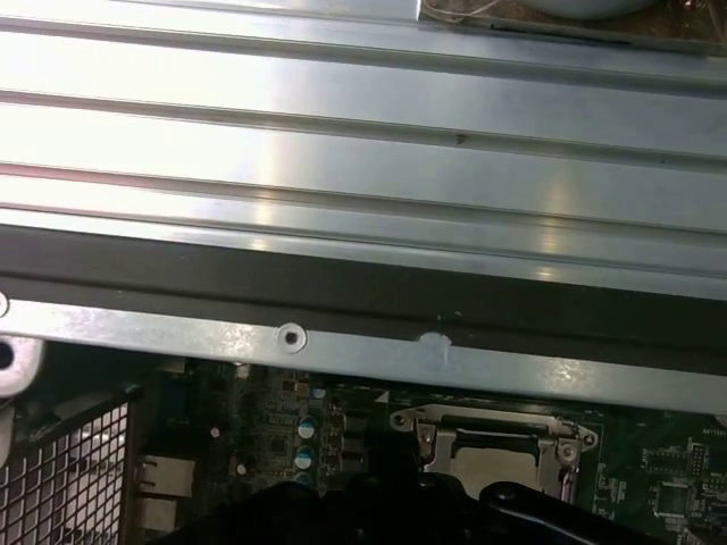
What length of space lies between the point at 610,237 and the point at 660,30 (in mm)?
113

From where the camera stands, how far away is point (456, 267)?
244 mm

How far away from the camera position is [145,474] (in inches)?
7.84

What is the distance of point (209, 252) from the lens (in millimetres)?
73

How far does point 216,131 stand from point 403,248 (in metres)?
0.12

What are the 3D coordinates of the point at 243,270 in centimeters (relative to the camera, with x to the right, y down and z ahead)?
(-1.9, -0.1, 7.3)

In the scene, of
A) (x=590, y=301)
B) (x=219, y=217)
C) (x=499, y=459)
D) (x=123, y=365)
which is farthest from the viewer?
(x=219, y=217)

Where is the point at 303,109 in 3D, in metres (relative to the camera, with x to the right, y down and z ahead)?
(-0.032, -0.090, 0.239)

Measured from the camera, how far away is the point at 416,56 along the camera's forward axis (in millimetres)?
246

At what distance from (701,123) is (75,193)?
34.0 centimetres

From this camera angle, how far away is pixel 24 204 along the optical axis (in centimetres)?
23.5

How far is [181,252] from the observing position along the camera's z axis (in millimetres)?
73

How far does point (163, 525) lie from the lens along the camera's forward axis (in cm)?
20.1

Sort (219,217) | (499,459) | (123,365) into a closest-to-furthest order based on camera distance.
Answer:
(123,365), (499,459), (219,217)

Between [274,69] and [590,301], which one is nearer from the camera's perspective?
[590,301]

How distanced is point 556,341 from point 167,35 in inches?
9.85

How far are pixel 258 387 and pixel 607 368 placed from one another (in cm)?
18.5

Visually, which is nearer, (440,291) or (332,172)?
(440,291)

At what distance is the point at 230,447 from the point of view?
22.8 cm

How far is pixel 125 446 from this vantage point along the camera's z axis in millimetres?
191

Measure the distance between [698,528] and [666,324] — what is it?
0.749 feet

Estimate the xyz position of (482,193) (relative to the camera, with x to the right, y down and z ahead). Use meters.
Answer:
(0.065, -0.046, 0.244)

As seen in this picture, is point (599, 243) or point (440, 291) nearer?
point (440, 291)
